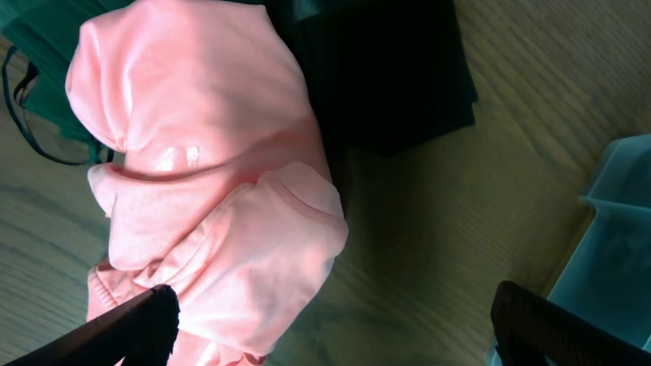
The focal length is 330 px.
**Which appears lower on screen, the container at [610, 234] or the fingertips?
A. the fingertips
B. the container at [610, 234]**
A.

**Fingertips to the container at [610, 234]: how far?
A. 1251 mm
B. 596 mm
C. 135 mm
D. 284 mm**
D.

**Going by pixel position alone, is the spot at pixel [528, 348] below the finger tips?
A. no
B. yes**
B.

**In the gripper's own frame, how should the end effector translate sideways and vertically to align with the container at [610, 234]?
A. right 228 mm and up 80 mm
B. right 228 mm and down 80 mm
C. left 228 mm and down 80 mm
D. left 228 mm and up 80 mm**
B.

